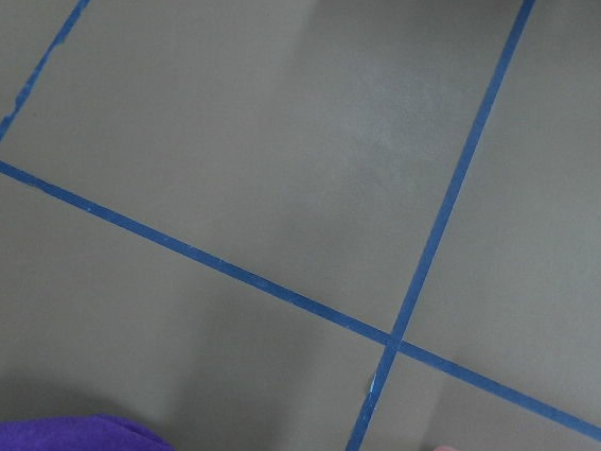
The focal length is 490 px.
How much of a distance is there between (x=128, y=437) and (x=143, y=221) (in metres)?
0.175

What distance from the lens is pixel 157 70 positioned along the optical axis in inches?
18.14

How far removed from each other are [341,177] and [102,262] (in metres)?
0.221

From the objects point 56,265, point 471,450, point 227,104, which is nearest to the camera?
point 471,450

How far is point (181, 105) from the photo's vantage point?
1.485 feet

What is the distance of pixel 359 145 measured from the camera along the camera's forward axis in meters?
0.445

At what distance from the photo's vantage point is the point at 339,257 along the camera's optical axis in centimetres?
42.1

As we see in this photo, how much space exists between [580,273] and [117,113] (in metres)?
0.433

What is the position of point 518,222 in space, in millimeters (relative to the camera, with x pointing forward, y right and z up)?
(430, 190, 3)

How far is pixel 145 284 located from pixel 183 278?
1.29 inches

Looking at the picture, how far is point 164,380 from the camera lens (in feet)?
1.303

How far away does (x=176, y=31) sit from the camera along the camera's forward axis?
47.1 cm

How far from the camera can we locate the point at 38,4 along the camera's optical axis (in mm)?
477

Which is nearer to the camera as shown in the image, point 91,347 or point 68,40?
point 91,347

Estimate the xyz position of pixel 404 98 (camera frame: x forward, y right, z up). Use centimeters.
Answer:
(45.6, 9.6, 11.8)

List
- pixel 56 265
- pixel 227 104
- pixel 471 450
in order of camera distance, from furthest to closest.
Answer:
pixel 227 104
pixel 56 265
pixel 471 450

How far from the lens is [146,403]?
1.290 feet

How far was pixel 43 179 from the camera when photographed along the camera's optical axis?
0.434m

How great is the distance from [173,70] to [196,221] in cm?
14.9

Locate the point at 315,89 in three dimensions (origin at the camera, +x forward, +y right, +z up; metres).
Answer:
(0.458, 0.014, 0.127)

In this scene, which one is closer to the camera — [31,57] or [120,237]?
[120,237]

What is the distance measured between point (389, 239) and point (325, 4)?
9.41 inches

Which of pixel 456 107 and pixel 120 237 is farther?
pixel 456 107
